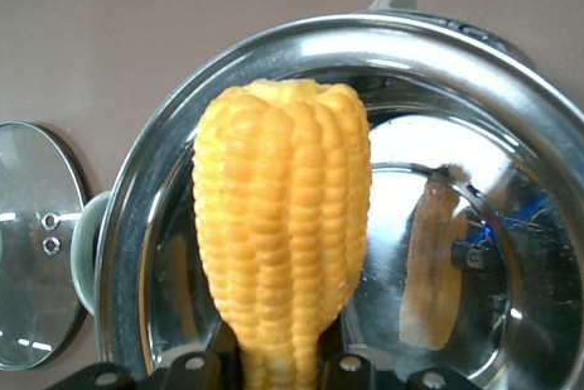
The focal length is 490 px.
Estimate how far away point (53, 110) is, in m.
0.468
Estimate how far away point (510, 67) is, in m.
0.161
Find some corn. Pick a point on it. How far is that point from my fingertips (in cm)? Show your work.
Where the fingertips would meet: pixel (287, 328), depth ~ 16.4 cm
Corn: pixel (281, 148), depth ~ 11.2 cm
Ahead = object depth - fingertip depth = 11.2 - 16.4 = -5.2 cm
Right of the fingertips ~ 0.2 cm
Down from the fingertips ~ -6.0 cm
Straight-line distance = sqrt(ahead**2 + right**2 + down**2) = sqrt((-5.2)**2 + 0.2**2 + (-6.0)**2) = 7.9 cm
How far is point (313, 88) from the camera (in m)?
0.125
